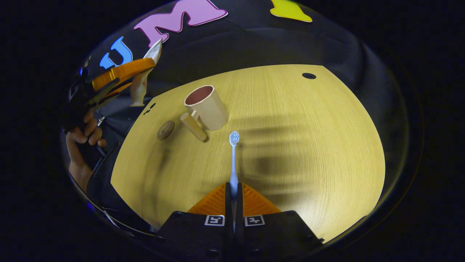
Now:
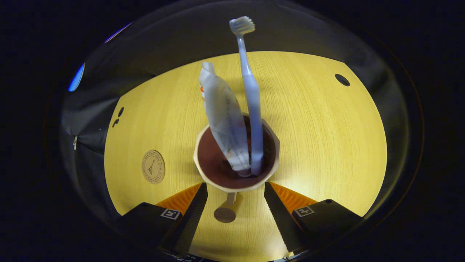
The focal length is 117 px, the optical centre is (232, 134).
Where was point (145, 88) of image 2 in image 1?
[175, 92]
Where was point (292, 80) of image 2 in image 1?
[260, 81]
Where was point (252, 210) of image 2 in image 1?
[211, 150]
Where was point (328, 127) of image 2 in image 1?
[279, 101]
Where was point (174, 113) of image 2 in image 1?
hidden
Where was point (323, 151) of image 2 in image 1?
[271, 114]
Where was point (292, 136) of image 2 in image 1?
[248, 106]
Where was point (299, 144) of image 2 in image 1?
[252, 110]
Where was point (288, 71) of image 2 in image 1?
[261, 77]
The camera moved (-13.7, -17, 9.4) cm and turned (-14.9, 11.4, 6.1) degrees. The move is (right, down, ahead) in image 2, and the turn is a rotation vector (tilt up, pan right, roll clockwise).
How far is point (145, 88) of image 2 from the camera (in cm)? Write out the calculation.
Same point in image 1: (175, 92)
Lens distortion: too large to triangulate
Depth by eye ≈ 33.9 cm
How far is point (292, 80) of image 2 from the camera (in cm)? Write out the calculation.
Same point in image 1: (260, 81)
Lens distortion: too large to triangulate
Depth by eye ≈ 22.2 cm
